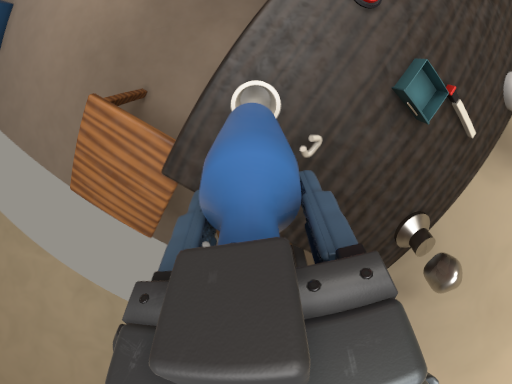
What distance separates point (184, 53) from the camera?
1.07 meters

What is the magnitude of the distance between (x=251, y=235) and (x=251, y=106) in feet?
0.58

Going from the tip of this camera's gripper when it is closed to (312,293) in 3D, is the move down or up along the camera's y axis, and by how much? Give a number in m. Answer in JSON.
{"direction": "down", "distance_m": 0.028}

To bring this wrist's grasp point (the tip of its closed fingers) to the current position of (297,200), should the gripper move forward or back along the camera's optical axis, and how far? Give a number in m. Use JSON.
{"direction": "back", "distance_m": 0.043}

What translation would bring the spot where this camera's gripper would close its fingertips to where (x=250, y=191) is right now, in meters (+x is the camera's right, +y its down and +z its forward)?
(-0.002, -0.003, -0.060)

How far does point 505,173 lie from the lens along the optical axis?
557 mm

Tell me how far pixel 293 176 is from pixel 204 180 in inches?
1.79

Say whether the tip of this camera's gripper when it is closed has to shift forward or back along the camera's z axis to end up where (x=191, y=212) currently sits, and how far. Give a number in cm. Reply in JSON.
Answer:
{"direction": "back", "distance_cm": 2.9}

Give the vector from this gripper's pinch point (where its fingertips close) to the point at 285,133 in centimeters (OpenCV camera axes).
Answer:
(7.9, -16.0, 41.9)

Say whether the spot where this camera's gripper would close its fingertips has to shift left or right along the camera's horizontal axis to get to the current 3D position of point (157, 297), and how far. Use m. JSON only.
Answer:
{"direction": "left", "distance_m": 0.036}

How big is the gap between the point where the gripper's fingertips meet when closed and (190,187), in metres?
0.54

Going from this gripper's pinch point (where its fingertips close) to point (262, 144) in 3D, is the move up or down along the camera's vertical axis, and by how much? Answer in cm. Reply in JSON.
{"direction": "up", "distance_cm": 2.8}

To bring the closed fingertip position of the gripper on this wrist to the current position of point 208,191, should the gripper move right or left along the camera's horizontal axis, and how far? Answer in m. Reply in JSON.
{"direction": "left", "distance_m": 0.023}

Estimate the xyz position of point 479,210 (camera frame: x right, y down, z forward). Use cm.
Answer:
(104.0, 8.6, 65.2)

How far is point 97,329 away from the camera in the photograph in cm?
179.5

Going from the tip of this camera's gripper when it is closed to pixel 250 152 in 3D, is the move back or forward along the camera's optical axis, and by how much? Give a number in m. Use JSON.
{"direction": "back", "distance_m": 0.052}

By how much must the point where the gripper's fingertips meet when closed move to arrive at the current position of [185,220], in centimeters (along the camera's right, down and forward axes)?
(-4.1, 1.3, -3.5)

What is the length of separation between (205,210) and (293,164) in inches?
2.14

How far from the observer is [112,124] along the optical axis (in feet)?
2.49

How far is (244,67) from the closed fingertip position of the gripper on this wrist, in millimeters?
454
